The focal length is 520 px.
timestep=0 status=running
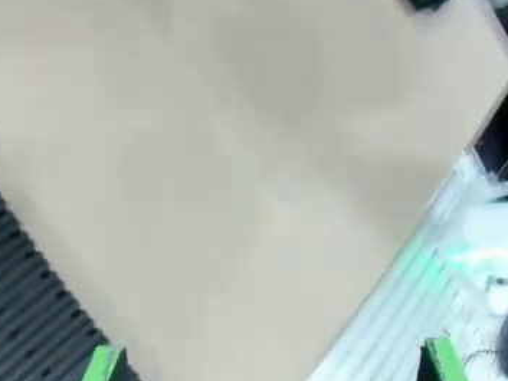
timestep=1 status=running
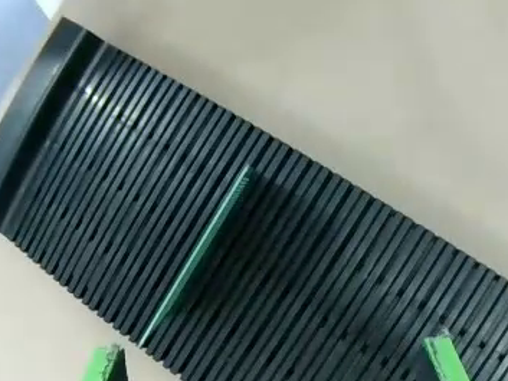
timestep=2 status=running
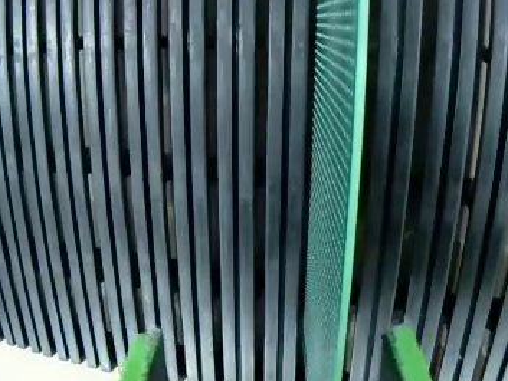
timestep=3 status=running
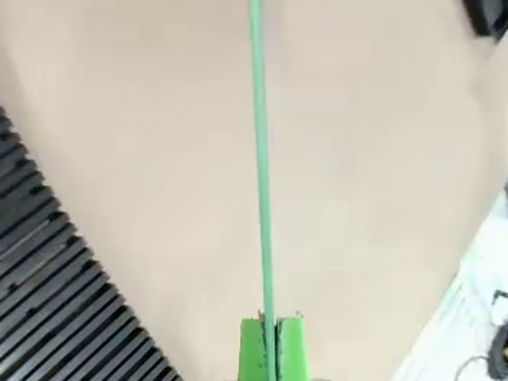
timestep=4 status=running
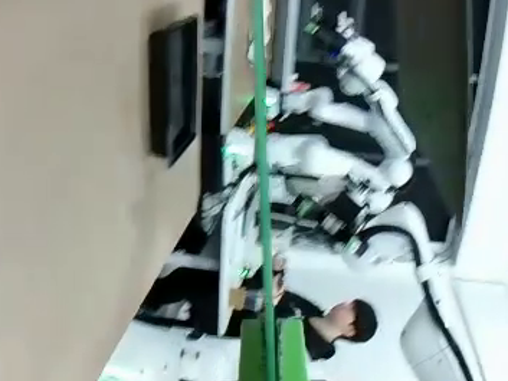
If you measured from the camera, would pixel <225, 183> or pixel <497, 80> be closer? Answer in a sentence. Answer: Comparing pixel <225, 183> and pixel <497, 80>, the smaller distance from the camera belongs to pixel <225, 183>.
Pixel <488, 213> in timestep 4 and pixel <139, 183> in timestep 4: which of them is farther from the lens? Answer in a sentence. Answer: Of pixel <488, 213> in timestep 4 and pixel <139, 183> in timestep 4, the one farther from the camera is pixel <488, 213> in timestep 4.
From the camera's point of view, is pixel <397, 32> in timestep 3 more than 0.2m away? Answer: yes
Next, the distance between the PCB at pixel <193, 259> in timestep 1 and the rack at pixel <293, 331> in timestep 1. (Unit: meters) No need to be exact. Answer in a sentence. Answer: The PCB at pixel <193, 259> in timestep 1 and the rack at pixel <293, 331> in timestep 1 sit about 0.08m from each other.
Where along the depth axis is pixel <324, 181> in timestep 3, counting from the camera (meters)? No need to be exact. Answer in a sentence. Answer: The distance between the lens and pixel <324, 181> in timestep 3 is 0.42m.
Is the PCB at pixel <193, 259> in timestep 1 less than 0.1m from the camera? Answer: no
